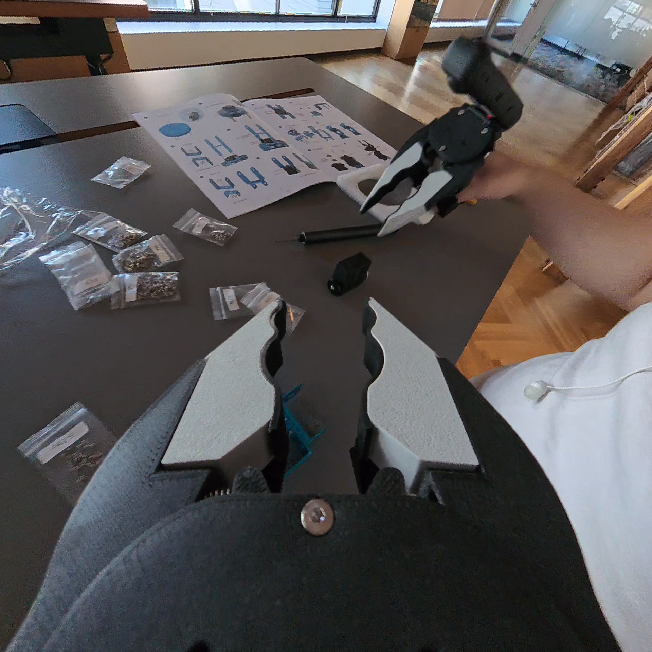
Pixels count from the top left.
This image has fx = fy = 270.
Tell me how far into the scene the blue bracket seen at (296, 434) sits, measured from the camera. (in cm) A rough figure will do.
22
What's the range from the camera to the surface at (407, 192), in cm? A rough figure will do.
41
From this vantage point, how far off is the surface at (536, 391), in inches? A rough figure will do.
10
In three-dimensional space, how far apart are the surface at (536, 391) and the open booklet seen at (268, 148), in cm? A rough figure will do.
50
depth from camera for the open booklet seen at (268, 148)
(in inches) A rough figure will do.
18
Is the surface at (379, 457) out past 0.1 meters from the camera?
no
